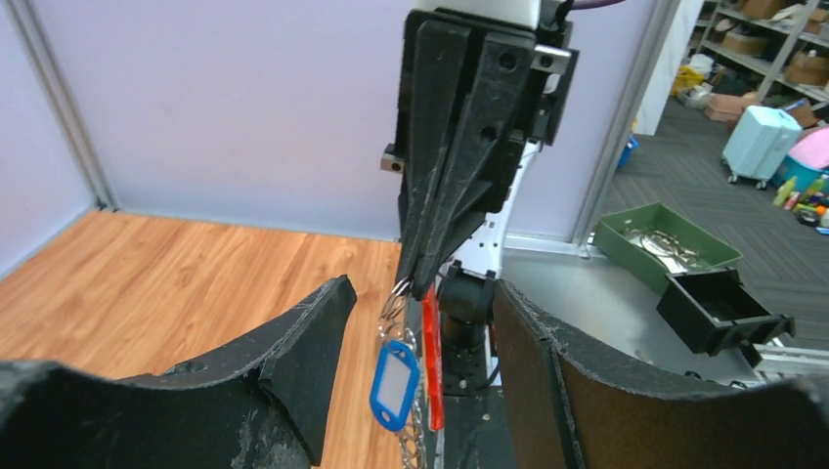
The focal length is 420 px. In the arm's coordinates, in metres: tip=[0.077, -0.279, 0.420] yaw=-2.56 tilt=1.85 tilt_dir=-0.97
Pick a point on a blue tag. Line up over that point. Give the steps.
Blue tag: pixel (395, 373)
Spot straight below the gripper: (410, 396)
Error right in the image ≈ -0.007 m
Error up in the image ≈ 0.007 m
Image right, in the arm's axes = (cos(yaw), sin(yaw)) = (cos(-2.56), sin(-2.56)) = (-0.836, -0.549)
Image up, in the arm's axes = (-sin(yaw), cos(yaw)) = (0.549, -0.836)
Move = error right × image right + error up × image up = -0.007 × (-0.836, -0.549) + 0.007 × (0.549, -0.836) = (0.010, -0.002) m
New position = tip + move = (0.077, -0.279) + (0.010, -0.002) = (0.087, -0.281) m
Distance to move = √(0.010² + (-0.002)²) = 0.010 m
Lined up before moving (within 0.02 m)? 0.010 < 0.02, so yes
